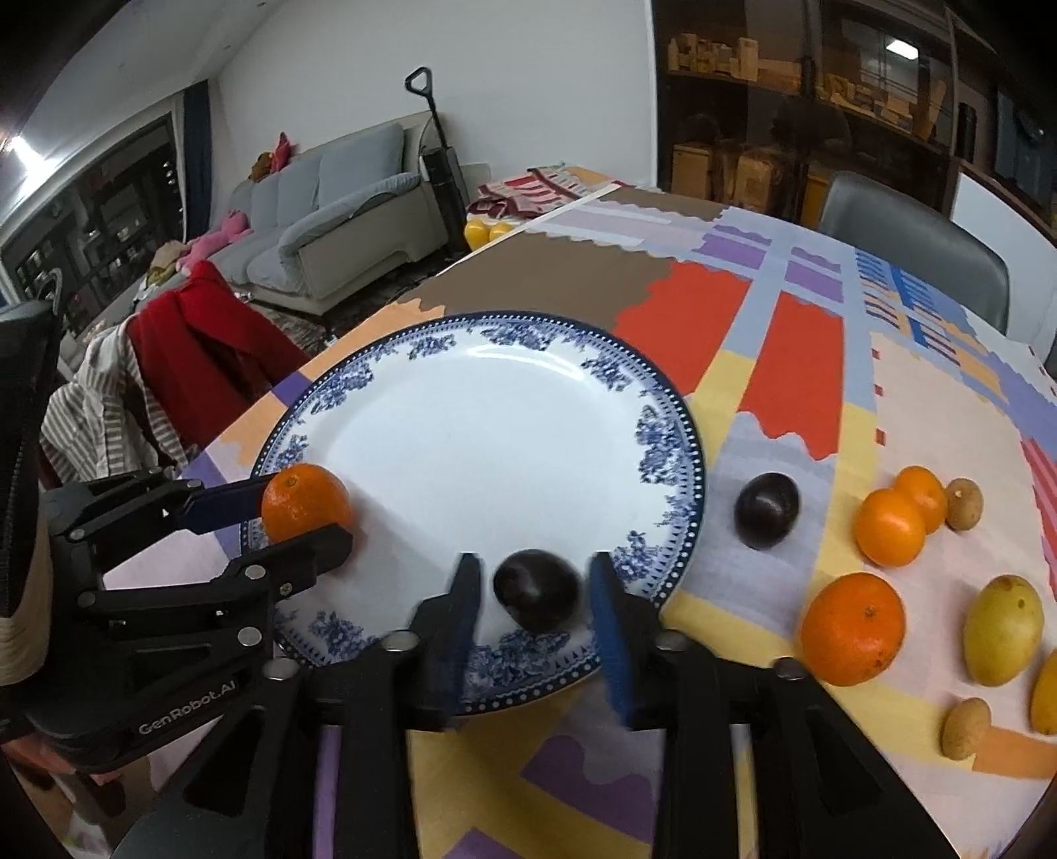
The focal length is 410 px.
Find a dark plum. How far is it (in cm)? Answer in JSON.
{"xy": [537, 589], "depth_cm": 11.5}
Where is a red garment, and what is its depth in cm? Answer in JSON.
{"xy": [207, 353], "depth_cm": 34.1}
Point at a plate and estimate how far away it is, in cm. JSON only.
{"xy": [489, 437], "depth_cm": 19.4}
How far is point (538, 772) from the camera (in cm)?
10.4
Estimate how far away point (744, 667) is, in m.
0.07
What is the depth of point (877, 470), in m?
0.16
